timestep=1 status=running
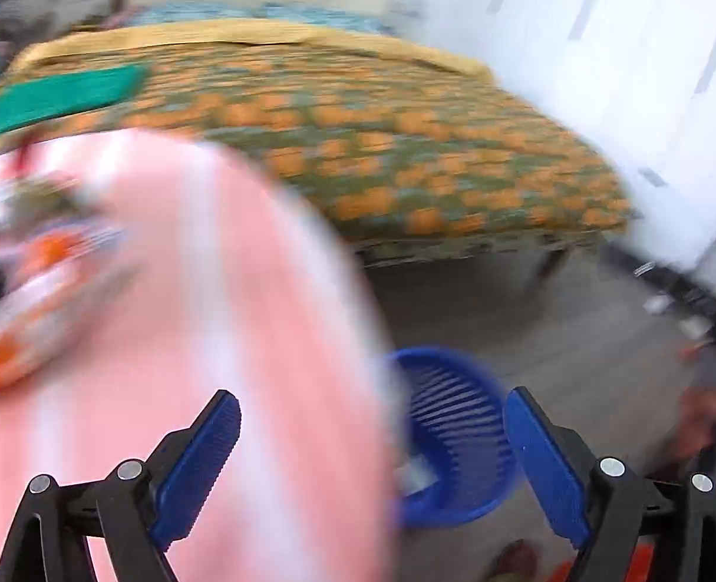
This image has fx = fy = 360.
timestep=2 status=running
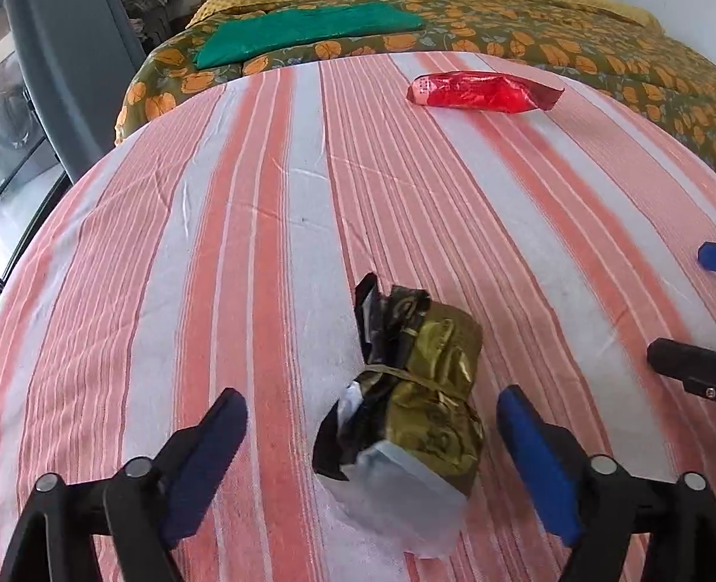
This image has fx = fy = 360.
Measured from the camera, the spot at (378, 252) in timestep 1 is 0.722 m away.
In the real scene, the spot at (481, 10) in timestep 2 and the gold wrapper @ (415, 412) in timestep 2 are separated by 0.812 m, point to point.
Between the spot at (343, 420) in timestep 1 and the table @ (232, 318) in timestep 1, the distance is 0.087 m.
